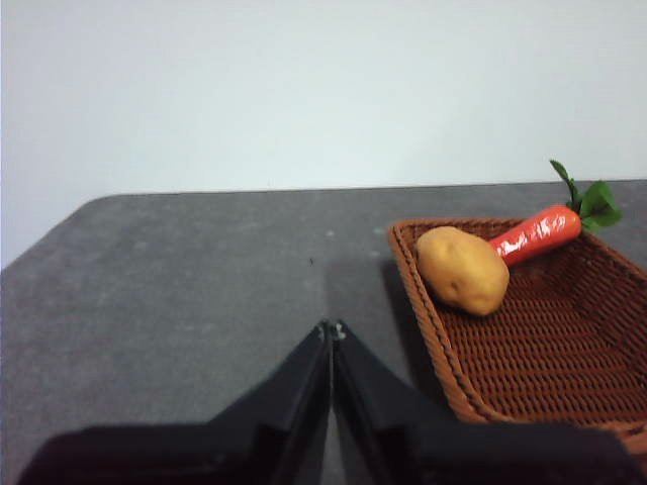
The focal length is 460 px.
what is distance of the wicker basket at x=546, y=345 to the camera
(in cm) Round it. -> 36
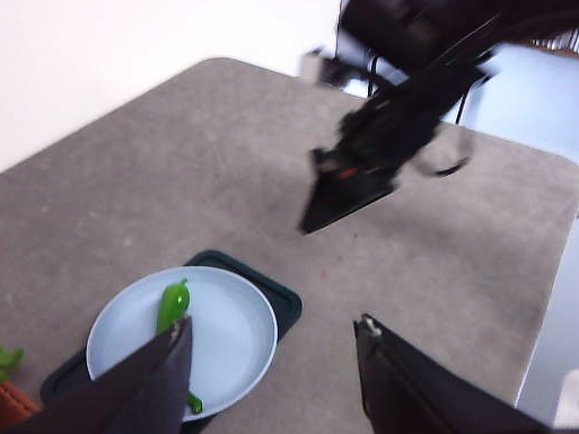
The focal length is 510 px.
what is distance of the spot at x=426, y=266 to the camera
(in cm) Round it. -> 68
